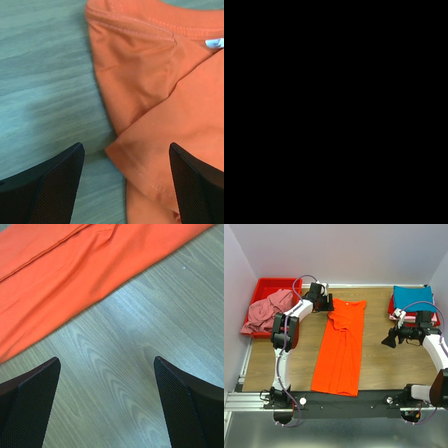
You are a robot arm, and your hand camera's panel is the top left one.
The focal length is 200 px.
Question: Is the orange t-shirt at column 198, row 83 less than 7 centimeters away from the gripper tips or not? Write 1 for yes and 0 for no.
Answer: 0

